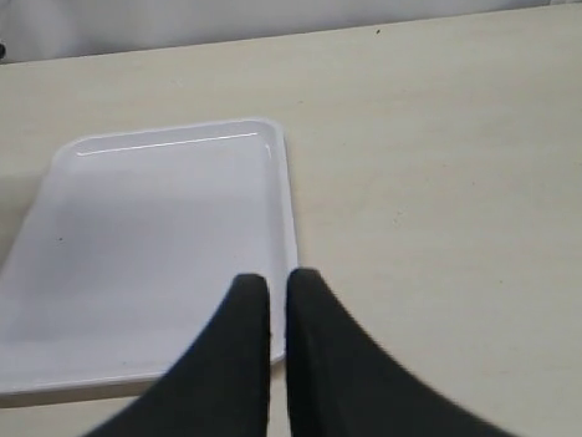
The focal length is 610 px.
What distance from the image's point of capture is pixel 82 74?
0.678 m

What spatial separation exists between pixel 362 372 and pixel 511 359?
0.290m

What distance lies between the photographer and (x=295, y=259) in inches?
15.60

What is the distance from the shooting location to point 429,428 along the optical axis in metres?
0.066

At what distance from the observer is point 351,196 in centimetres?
46.3

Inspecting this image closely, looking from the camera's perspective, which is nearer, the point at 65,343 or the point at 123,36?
the point at 65,343

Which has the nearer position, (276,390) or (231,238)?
(276,390)

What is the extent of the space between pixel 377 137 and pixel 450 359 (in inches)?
9.13

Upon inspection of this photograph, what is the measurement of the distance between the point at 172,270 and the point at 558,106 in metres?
0.362

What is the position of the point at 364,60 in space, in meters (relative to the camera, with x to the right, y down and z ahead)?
(0.079, -0.168, 0.647)

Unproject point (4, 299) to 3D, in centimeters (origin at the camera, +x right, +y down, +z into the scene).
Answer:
(-18.3, 5.2, 38.9)

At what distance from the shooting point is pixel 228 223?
0.446 m

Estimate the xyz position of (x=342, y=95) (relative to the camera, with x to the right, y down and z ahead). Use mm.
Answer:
(50, -119, 591)

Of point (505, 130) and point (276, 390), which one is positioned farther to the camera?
point (505, 130)

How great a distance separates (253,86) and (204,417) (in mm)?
575

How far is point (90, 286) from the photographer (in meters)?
0.403

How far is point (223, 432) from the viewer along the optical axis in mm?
64

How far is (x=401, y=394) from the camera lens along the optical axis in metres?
0.075

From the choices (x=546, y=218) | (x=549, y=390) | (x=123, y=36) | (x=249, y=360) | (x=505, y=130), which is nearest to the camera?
(x=249, y=360)

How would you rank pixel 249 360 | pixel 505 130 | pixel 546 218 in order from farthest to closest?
1. pixel 505 130
2. pixel 546 218
3. pixel 249 360

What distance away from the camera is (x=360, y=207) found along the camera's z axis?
45.1 cm

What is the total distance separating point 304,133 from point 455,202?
0.152 m

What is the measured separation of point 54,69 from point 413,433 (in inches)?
28.49
